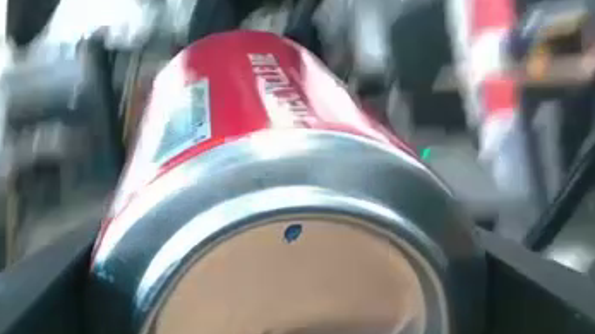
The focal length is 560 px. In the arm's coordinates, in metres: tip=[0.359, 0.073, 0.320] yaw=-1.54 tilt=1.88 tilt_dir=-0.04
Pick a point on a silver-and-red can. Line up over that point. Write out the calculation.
Silver-and-red can: pixel (287, 288)
Going straight down, the gripper lands at: (280, 243)
Gap right in the image ~ -0.002 m
Gap up in the image ~ -0.029 m
Image right, in the arm's axes = (cos(yaw), sin(yaw)) = (cos(-1.54), sin(-1.54)) = (0.031, -1.000)
Image up, in the arm's axes = (-sin(yaw), cos(yaw)) = (1.000, 0.031)
Move = gap right * image right + gap up * image up = -0.002 * (0.031, -1.000) + (-0.029) * (1.000, 0.031) = (-0.029, 0.001) m
Goal = tip + move = (0.359, 0.073) + (-0.029, 0.001) = (0.330, 0.074) m
Length of the move = sqrt((-0.029)**2 + 0.001**2) = 0.029 m
Lined up before moving (within 0.02 m)? 0.029 >= 0.02, so no
